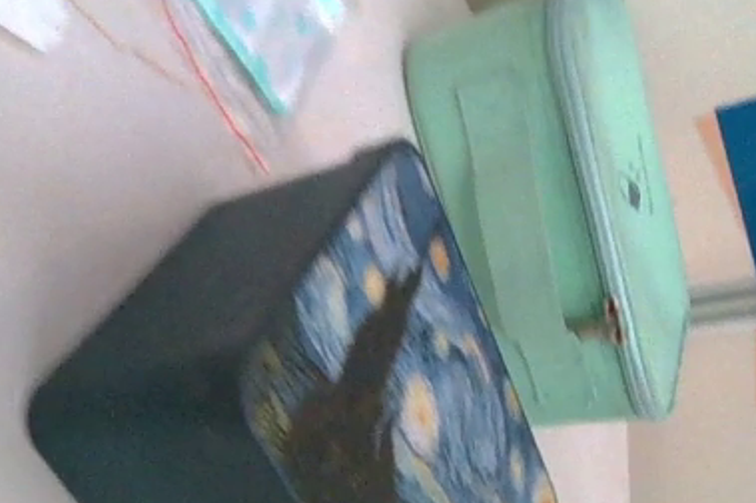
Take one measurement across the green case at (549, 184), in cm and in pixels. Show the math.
Real span ≈ 23.8 cm
Edges: (505, 4), (608, 418)
Span in pixels = √((608 - 505)² + (418 - 4)²) = 427 px
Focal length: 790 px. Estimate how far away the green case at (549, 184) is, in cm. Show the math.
Depth = focal length · real span / span in pixels = 790 · 23.8 / 427 = 44.0 cm
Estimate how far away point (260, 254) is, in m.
0.20
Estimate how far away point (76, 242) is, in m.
0.22
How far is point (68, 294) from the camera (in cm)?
21.9
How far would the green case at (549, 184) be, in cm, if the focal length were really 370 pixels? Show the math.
Depth = focal length · real span / span in pixels = 370 · 23.8 / 427 = 20.6 cm
